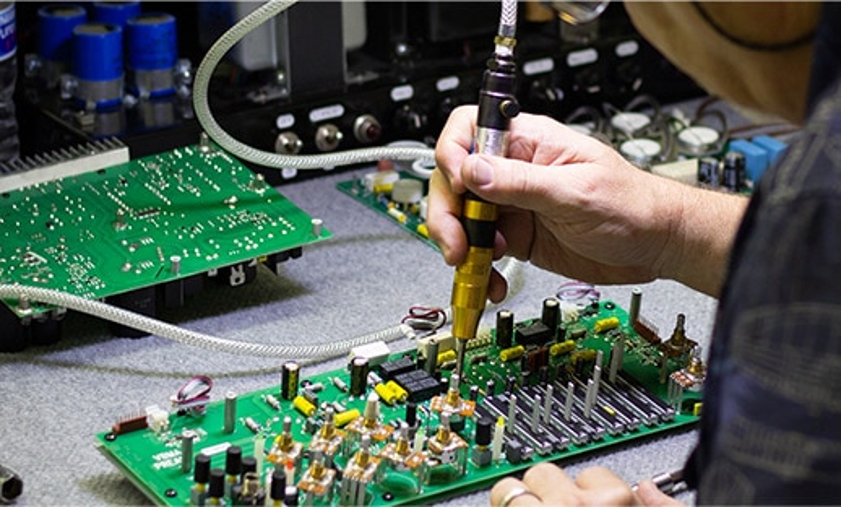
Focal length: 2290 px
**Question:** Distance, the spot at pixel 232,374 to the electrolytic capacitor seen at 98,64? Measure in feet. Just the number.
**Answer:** 0.9

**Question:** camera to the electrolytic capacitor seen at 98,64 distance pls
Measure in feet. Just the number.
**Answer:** 4.6

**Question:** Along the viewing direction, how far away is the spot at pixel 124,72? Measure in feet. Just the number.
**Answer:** 4.7

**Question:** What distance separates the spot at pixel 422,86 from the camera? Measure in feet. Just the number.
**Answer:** 4.8

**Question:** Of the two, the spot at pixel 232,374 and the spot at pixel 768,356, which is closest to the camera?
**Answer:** spot at pixel 768,356

